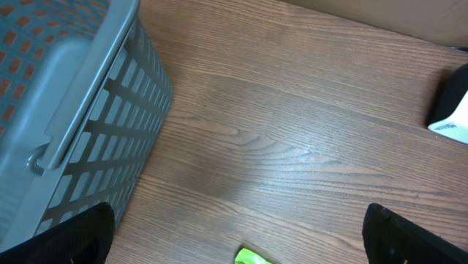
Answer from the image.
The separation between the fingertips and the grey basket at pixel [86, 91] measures 0.125 m.
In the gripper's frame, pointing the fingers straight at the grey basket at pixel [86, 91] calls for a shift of 0.094 m to the left and 0.030 m up.
